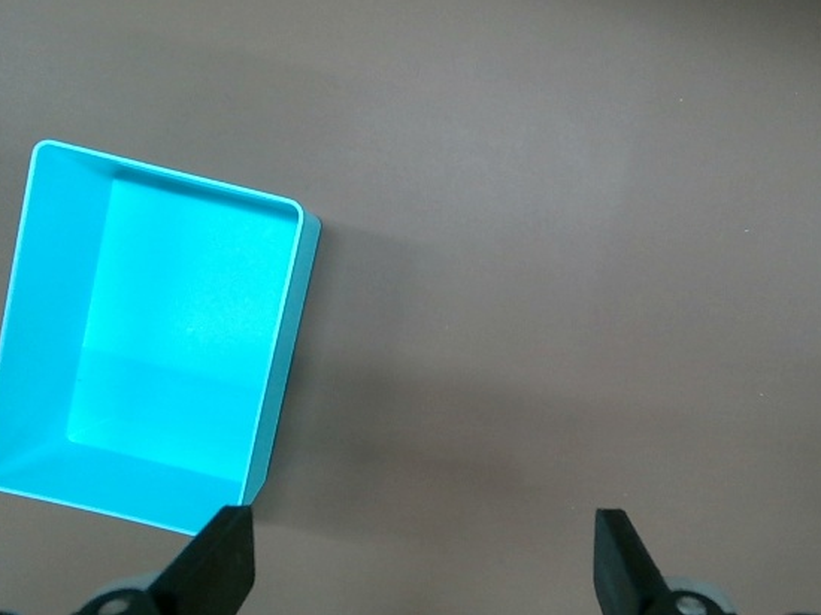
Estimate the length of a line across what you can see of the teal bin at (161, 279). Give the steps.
True size ≈ 33.4 cm
Edge pixels: (106, 512), (180, 173)
Size in the image = √((180 - 106)² + (512 - 173)²) = 347 px
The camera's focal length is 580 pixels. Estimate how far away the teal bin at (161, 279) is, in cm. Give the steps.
Distance from the camera = focal length · true size / size in the image = 580 · 33.4 / 347 = 55.8 cm
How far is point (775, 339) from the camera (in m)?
0.600
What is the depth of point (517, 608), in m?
0.642
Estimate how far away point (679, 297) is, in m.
0.595
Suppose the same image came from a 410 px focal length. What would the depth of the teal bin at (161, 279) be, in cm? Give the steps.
Distance from the camera = focal length · true size / size in the image = 410 · 33.4 / 347 = 39.5 cm
